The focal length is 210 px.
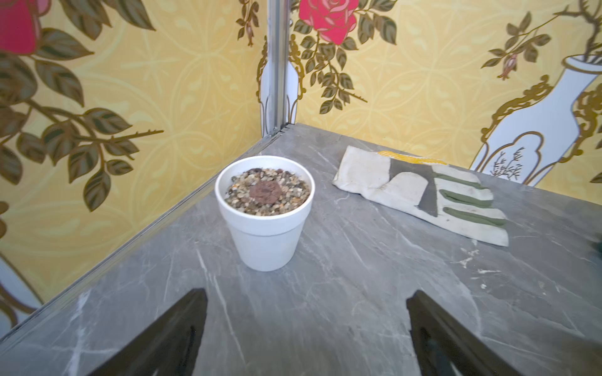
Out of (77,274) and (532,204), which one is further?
(532,204)

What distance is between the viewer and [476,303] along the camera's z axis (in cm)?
22.0

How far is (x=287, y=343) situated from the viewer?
0.587 feet

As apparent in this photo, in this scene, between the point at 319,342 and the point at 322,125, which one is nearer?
the point at 319,342

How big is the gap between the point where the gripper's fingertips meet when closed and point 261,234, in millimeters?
87

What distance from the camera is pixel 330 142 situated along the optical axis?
483mm

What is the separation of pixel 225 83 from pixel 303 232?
0.951 feet

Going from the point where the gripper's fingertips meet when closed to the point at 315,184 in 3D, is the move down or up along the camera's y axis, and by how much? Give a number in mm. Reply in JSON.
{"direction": "up", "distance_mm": 46}

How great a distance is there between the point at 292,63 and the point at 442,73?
32.1cm

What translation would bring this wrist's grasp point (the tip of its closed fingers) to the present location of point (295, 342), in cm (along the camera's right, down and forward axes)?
(-0.6, 7.8, 8.5)

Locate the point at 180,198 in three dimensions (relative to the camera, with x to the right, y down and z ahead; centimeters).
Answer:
(-20.8, 2.6, 35.8)

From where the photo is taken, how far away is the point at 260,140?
543mm

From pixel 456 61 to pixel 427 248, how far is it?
34.2cm

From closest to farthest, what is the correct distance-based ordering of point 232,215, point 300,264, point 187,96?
point 232,215 → point 300,264 → point 187,96

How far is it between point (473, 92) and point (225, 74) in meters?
0.470

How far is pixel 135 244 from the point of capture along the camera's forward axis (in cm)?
28.9

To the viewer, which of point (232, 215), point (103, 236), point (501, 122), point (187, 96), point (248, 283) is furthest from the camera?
point (501, 122)

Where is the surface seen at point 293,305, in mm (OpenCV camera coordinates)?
(-9, 111, 203)

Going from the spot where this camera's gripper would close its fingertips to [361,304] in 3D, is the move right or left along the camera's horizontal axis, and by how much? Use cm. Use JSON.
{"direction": "right", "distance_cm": 5.9}

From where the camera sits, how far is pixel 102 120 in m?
0.226

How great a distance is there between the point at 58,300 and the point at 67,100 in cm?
19.6

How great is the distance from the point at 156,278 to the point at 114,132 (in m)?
0.163

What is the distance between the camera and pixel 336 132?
54.7cm

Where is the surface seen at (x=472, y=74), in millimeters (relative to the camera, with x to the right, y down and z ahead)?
(321, -189, 395)

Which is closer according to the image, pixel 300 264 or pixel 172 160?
pixel 300 264

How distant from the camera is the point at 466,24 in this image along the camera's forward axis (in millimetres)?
367

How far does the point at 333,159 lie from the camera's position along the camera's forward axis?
0.425 meters
